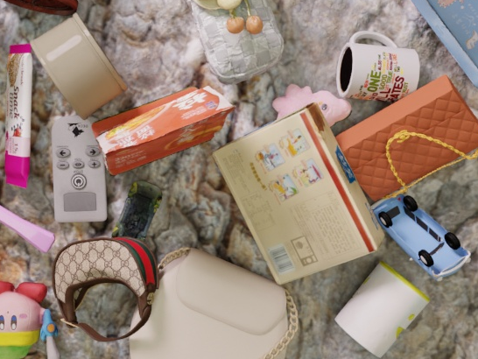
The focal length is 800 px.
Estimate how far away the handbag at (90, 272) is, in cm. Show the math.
Endpoints: (53, 287), (157, 287)
Real size: about 14.1 cm
Apparent size = 157 - 53 = 104 px
Depth = focal length * real size / apparent size = 800 * 14.1 / 104 = 108.5 cm
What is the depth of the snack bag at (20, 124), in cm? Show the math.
Endpoints: (21, 43), (15, 186)
Real size: about 19.8 cm
Apparent size = sqrt((21 - 15)^2 + (186 - 43)^2) = 143 px
Depth = focal length * real size / apparent size = 800 * 19.8 / 143 = 110.8 cm
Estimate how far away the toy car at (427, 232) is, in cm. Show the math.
Endpoints: (380, 201), (459, 270)
Real size: about 14.1 cm
Apparent size = sqrt((459 - 380)^2 + (270 - 201)^2) = 105 px
Depth = focal length * real size / apparent size = 800 * 14.1 / 105 = 107.4 cm
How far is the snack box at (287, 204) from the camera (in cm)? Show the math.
Endpoints: (263, 126), (333, 267)
Real size: about 21.2 cm
Apparent size = sqrt((333 - 263)^2 + (267 - 126)^2) = 157 px
Depth = focal length * real size / apparent size = 800 * 21.2 / 157 = 108.0 cm
